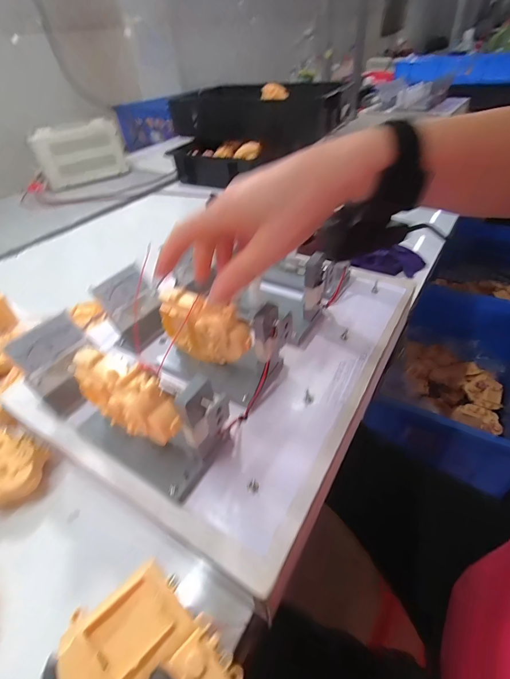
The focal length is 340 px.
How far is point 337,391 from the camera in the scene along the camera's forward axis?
12.78 inches

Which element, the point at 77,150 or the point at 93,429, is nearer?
the point at 93,429

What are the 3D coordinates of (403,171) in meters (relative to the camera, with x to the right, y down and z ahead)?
(0.101, -0.114, 0.228)

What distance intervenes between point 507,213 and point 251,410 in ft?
0.89

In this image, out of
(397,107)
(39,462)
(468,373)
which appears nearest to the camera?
(39,462)

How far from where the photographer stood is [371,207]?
0.838 ft

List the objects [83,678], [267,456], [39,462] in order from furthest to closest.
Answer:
[39,462]
[267,456]
[83,678]

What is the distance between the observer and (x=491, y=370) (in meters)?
1.02

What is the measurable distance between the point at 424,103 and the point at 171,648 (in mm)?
1756

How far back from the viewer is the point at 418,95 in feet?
4.35

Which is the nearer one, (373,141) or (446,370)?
(373,141)

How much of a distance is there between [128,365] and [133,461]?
0.08 meters

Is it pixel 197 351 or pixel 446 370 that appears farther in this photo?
pixel 446 370

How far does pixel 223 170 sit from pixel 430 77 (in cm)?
137.3

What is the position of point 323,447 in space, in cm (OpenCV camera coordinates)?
(5.9, 9.4, 29.0)

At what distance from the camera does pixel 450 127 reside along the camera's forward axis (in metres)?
0.23

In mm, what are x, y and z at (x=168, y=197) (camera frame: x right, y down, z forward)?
(-246, -402, 953)

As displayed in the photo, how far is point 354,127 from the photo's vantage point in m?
1.41

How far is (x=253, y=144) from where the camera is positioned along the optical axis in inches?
38.06

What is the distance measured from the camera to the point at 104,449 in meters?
0.29

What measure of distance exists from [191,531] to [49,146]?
1.17 metres

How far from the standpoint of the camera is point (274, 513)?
0.25 metres

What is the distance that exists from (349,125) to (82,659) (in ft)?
6.06
